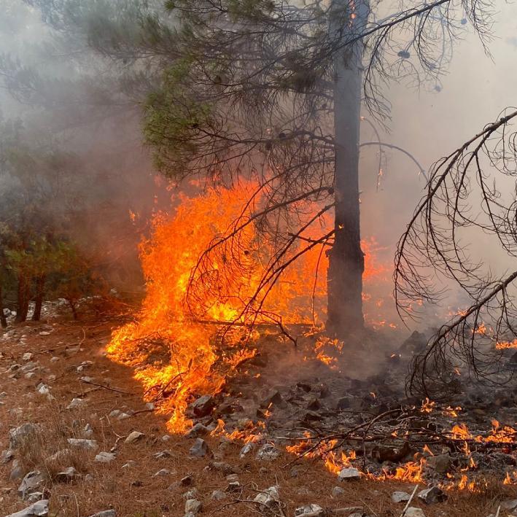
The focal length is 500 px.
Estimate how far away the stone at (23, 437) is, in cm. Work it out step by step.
Edges: (9, 442), (39, 427)
Actual size: about 31.5 cm
Apparent size = sqrt((39 - 9)^2 + (442 - 427)^2) = 34 px
Depth = focal length * actual size / apparent size = 500 * 31.5 / 34 = 463.2 cm
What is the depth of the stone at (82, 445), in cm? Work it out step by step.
Edges: (67, 442), (97, 445)
Actual size: about 28.0 cm
Apparent size = sqrt((97 - 67)^2 + (445 - 442)^2) = 30 px
Depth = focal length * actual size / apparent size = 500 * 28.0 / 30 = 466.7 cm
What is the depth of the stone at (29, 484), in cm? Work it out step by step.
Edges: (19, 494), (42, 472)
Actual size: about 25.0 cm
Apparent size = sqrt((42 - 19)^2 + (494 - 472)^2) = 32 px
Depth = focal length * actual size / apparent size = 500 * 25.0 / 32 = 390.6 cm
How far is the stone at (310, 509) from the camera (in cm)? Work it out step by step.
Edges: (294, 511), (322, 507)
Actual size: about 18.3 cm
Apparent size = sqrt((322 - 294)^2 + (511 - 507)^2) = 28 px
Depth = focal length * actual size / apparent size = 500 * 18.3 / 28 = 326.8 cm
